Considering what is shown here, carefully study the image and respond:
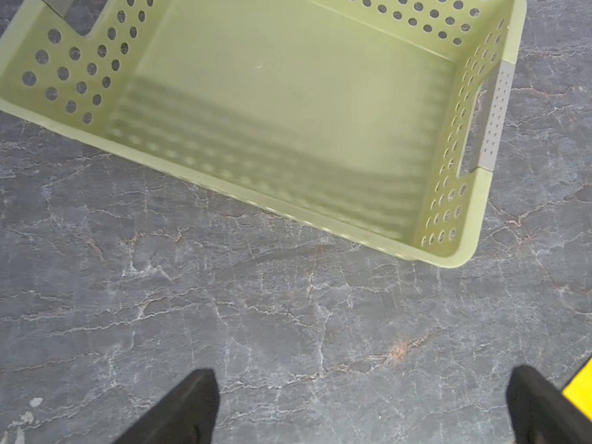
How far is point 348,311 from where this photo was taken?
258 mm

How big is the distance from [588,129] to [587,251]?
117 millimetres

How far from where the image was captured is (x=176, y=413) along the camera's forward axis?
0.292ft

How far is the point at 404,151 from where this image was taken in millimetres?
273

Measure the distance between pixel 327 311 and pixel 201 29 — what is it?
25.6 cm

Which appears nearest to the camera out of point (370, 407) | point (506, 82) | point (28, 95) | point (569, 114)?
point (506, 82)

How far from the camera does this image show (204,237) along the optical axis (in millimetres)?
274

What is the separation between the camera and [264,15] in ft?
0.98

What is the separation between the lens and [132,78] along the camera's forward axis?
0.967 ft

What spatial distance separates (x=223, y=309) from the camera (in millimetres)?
265

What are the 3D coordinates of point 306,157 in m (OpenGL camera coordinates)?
(0.012, 0.052, -0.277)

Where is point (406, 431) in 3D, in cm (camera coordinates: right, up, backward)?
(8.6, -15.0, -24.3)

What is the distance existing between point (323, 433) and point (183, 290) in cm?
14.6

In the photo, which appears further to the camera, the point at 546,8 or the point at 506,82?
the point at 546,8

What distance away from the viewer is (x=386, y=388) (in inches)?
9.78

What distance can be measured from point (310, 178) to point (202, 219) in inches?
3.60

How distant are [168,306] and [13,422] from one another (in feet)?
0.37

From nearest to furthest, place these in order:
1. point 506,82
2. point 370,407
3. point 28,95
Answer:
point 506,82 < point 28,95 < point 370,407

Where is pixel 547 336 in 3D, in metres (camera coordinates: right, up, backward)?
(0.216, -0.093, -0.246)

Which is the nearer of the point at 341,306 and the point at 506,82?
the point at 506,82

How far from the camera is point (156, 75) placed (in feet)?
0.97

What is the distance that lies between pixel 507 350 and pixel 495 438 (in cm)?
6.3

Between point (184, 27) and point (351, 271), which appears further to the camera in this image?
point (184, 27)
